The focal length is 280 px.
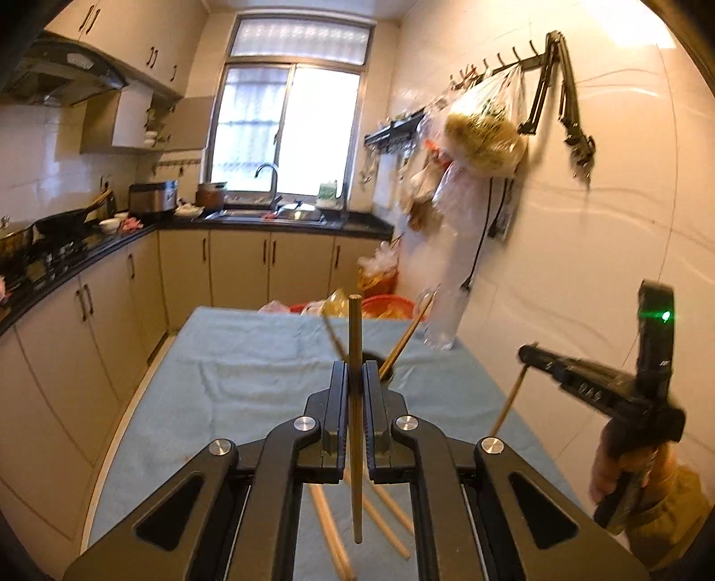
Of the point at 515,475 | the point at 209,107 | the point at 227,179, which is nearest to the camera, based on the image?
the point at 515,475

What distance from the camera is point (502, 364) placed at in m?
0.676

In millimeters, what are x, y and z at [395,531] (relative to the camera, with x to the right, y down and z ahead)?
(47, 282, 240)

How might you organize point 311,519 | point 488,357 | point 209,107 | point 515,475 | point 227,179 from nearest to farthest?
1. point 515,475
2. point 311,519
3. point 488,357
4. point 209,107
5. point 227,179

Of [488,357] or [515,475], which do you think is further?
[488,357]

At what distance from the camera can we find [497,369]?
696mm

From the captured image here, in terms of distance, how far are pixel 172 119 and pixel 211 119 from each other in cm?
32.6

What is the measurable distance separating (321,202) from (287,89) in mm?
977

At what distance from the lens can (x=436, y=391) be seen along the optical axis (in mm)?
506

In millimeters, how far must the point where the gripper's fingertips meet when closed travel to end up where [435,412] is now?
388

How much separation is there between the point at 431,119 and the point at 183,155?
5.843ft

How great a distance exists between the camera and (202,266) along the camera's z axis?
1438 mm

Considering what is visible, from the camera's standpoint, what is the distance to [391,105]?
1.638 m

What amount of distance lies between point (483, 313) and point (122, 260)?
151.8cm

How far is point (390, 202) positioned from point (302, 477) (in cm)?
165.3

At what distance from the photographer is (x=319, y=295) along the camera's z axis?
5.458 ft

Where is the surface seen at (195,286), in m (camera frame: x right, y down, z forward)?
(-0.980, -0.068, 1.482)

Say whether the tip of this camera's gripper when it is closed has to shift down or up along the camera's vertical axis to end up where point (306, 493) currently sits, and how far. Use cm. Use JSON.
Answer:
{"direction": "down", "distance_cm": 21.2}

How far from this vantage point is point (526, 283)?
0.611m

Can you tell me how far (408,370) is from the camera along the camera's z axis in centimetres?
55.7

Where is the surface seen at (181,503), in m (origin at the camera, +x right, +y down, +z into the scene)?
(-0.042, 0.050, 0.042)

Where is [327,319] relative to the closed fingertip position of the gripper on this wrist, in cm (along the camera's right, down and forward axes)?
(-6.8, 1.7, 52.5)

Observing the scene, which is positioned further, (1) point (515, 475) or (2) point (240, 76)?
(2) point (240, 76)

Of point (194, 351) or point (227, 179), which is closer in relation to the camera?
point (194, 351)

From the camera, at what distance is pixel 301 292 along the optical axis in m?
1.635

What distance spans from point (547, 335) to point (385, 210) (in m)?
1.381

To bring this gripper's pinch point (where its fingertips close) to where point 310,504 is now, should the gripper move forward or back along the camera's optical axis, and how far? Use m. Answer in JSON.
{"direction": "forward", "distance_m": 0.134}
